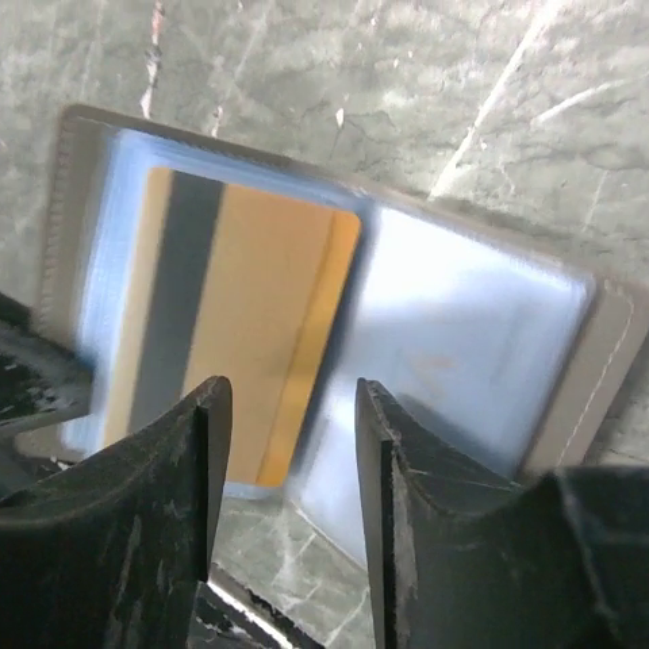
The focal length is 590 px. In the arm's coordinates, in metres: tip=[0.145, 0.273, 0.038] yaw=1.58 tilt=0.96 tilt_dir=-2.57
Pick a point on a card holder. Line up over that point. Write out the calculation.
Card holder: at (488, 326)
Spot straight below the gripper: (346, 379)
Error right in the image ≈ 0.041 m
Error up in the image ≈ 0.018 m
Image right, in the arm's axes = (cos(yaw), sin(yaw)) = (cos(1.58), sin(1.58)) = (-0.009, 1.000)
Image up, in the arm's axes = (-sin(yaw), cos(yaw)) = (-1.000, -0.009)
Move = error right * image right + error up * image up = 0.041 * (-0.009, 1.000) + 0.018 * (-1.000, -0.009) = (-0.018, 0.041) m
New position = tip + move = (0.145, 0.273) + (-0.018, 0.041) = (0.127, 0.314) m
Distance to move = sqrt((-0.018)^2 + 0.041^2) = 0.045 m
Already lined up (within 0.02 m)? 0.045 >= 0.02, so no
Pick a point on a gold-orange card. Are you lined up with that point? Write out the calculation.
Gold-orange card: at (272, 311)
Spot straight below the gripper: (346, 379)
Error right in the image ≈ -0.012 m
Error up in the image ≈ 0.020 m
Image right, in the arm's axes = (cos(yaw), sin(yaw)) = (cos(1.58), sin(1.58)) = (-0.009, 1.000)
Image up, in the arm's axes = (-sin(yaw), cos(yaw)) = (-1.000, -0.009)
Move = error right * image right + error up * image up = -0.012 * (-0.009, 1.000) + 0.020 * (-1.000, -0.009) = (-0.020, -0.012) m
New position = tip + move = (0.145, 0.273) + (-0.020, -0.012) = (0.125, 0.261) m
Distance to move = sqrt((-0.020)^2 + (-0.012)^2) = 0.023 m
Lined up (within 0.02 m)? 0.023 >= 0.02, so no
